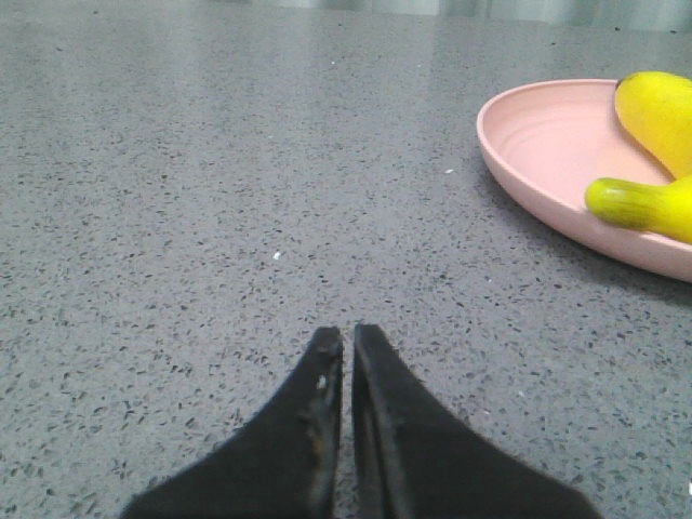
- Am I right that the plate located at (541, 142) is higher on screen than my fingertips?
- yes
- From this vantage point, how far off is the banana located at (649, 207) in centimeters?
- about 19.0 cm
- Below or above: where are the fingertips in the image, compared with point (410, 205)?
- below
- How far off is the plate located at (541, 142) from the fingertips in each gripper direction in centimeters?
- 11.6 cm to the right, 1.5 cm up and 21.1 cm forward
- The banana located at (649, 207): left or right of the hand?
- right
